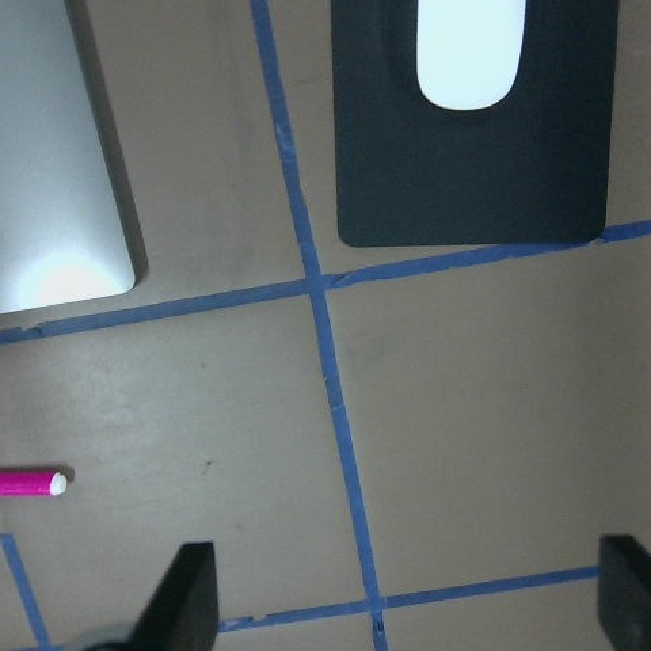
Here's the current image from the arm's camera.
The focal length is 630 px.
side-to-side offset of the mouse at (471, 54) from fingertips right: 5.1cm
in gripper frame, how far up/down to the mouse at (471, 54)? up: 18.6cm
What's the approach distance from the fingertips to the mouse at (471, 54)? about 21.4cm
